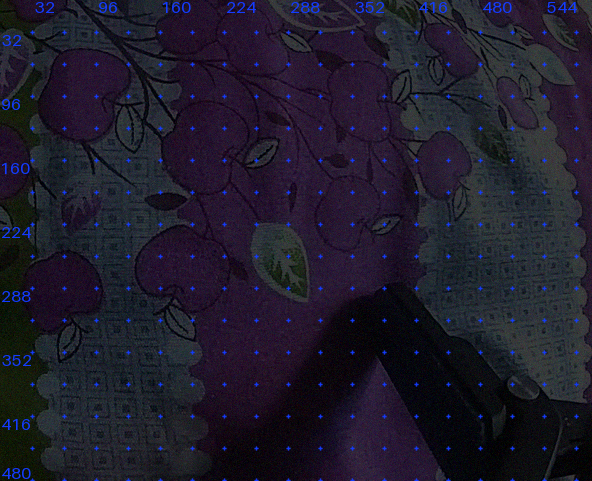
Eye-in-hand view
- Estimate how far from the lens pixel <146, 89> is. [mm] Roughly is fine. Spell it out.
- one hundred ten millimetres
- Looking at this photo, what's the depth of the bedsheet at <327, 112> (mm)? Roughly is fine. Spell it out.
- one hundred twenty-one millimetres
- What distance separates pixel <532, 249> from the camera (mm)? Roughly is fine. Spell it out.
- one hundred thirty-one millimetres
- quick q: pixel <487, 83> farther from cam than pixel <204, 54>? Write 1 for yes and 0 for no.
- 1
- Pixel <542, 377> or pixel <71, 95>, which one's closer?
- pixel <71, 95>
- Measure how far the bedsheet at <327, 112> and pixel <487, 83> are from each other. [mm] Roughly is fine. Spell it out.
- fifty-six millimetres
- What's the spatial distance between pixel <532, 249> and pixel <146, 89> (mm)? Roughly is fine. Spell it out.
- one hundred sixteen millimetres
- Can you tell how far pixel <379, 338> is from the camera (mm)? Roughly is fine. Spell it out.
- one hundred ten millimetres
